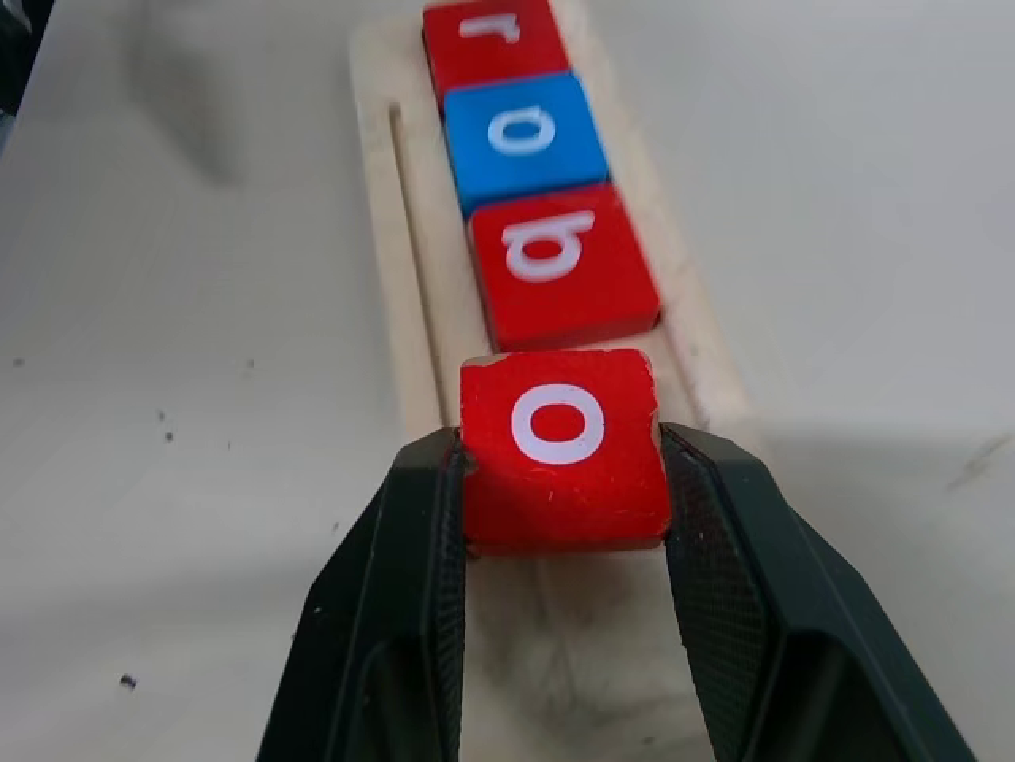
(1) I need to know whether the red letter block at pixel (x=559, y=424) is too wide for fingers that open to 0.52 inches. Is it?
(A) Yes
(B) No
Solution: A
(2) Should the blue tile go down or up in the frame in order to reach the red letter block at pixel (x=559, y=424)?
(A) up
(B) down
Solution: B
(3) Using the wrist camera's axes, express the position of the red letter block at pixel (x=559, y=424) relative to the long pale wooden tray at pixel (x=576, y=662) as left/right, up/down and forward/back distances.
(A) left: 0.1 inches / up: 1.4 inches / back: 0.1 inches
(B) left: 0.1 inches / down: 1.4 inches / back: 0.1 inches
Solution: A
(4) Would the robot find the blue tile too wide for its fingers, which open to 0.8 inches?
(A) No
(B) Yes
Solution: B
